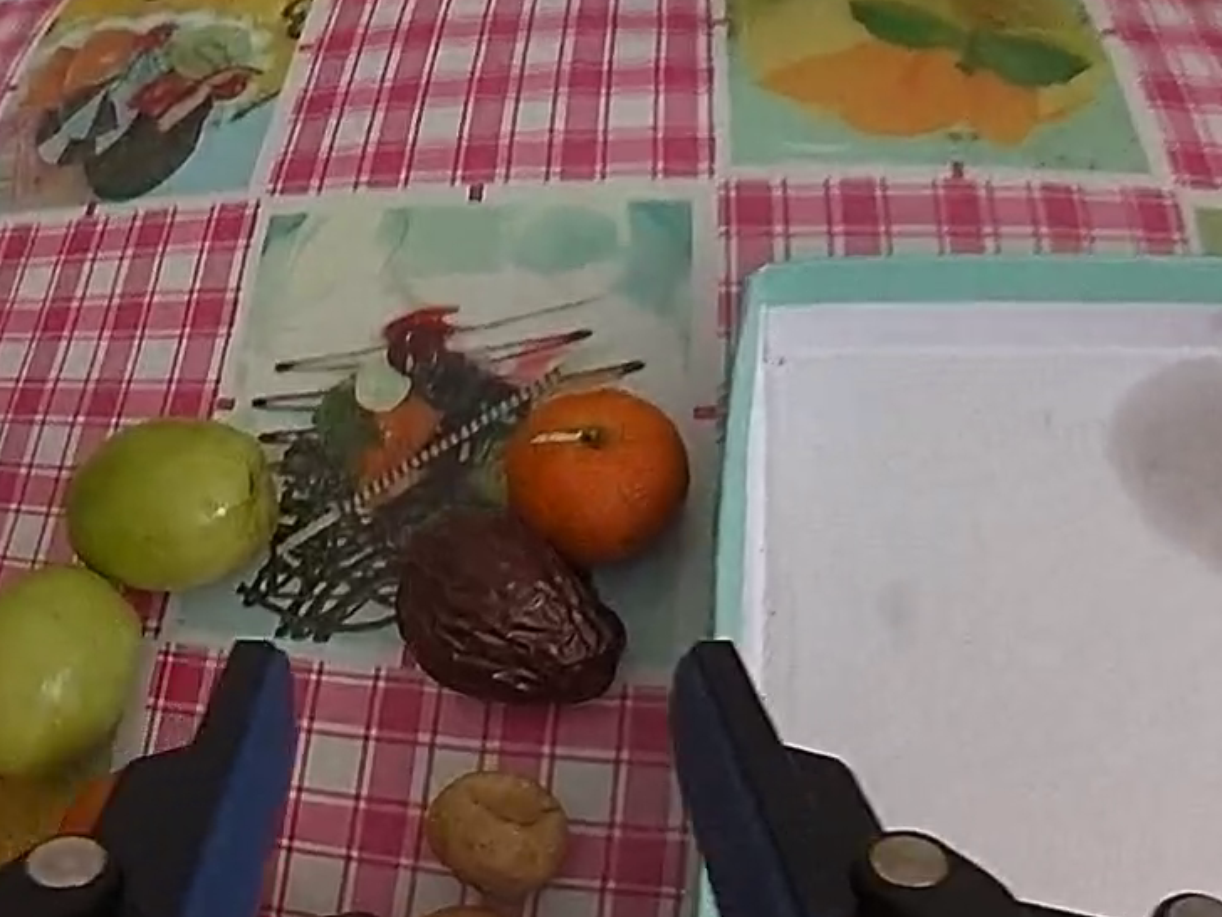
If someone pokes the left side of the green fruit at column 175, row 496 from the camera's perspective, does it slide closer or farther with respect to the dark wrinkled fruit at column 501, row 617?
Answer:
closer
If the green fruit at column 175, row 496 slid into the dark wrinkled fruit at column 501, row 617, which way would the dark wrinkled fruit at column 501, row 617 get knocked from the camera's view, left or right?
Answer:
right
